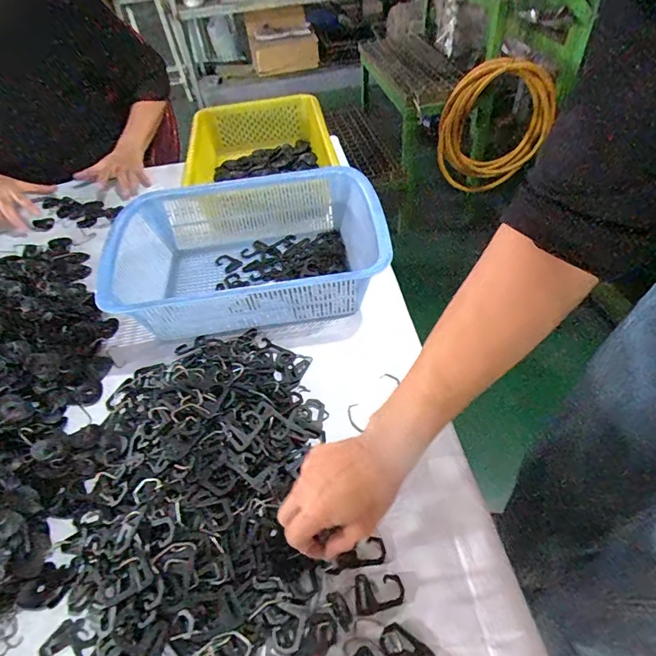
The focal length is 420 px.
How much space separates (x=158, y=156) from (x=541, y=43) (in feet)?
3.729

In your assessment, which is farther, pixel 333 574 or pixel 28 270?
pixel 28 270

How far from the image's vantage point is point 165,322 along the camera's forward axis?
52.7 cm

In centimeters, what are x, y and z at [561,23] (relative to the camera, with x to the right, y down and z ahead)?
(66.1, -86.5, 119.7)

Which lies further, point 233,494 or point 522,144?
point 522,144

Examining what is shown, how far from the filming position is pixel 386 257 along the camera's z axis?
19.75 inches

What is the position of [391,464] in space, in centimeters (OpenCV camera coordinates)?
(4.8, 10.5, 32.4)

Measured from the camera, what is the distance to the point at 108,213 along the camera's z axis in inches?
31.11

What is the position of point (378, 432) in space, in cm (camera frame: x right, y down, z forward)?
(4.0, 8.2, 33.0)

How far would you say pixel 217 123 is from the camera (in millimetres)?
896

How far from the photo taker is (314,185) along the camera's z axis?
67.4 centimetres

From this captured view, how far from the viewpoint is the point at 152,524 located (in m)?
0.373

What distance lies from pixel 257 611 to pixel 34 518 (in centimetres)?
24.3

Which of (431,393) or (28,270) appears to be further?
(28,270)

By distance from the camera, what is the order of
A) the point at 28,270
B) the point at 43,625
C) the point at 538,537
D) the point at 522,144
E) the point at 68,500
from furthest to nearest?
the point at 522,144 → the point at 28,270 → the point at 538,537 → the point at 68,500 → the point at 43,625

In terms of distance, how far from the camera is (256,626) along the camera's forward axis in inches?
13.45

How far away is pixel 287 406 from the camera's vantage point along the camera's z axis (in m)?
0.470

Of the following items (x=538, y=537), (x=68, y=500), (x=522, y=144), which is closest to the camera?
(x=68, y=500)

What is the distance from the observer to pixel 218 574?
0.355 meters

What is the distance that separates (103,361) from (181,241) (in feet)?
0.763

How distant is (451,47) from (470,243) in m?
1.226

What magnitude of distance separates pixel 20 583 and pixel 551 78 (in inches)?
65.92

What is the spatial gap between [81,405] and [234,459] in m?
0.232
